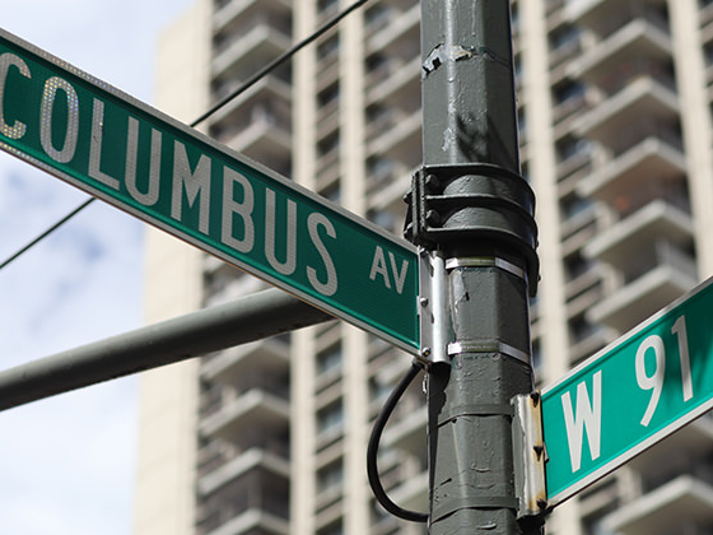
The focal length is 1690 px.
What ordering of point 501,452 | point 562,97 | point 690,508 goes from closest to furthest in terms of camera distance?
1. point 501,452
2. point 690,508
3. point 562,97

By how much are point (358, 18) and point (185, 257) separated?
452 inches

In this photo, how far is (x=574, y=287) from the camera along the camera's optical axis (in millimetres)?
51378

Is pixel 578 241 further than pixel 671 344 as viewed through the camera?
Yes

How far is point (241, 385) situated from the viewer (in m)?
61.3

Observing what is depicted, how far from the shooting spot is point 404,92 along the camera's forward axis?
199 feet

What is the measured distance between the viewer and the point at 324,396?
5808cm

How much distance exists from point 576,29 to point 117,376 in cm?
5223

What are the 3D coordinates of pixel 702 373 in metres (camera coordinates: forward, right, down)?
(5.02, 1.03, 0.32)

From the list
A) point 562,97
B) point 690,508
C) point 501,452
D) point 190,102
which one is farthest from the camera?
point 190,102

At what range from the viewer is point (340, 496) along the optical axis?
5538 cm

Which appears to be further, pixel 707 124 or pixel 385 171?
pixel 385 171

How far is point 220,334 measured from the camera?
5.93 m

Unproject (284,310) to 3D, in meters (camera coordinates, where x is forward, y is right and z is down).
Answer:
(5.81, -0.25, 0.15)

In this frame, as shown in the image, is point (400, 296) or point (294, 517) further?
point (294, 517)

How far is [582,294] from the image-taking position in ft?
168

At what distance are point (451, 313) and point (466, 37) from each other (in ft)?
3.58

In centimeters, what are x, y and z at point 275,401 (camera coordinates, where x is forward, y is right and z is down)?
(5897, -281, 468)

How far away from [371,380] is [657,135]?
12531mm

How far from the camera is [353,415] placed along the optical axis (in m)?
56.5

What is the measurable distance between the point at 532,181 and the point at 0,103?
165ft

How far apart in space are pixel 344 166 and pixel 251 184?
188ft

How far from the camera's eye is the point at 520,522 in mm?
4981
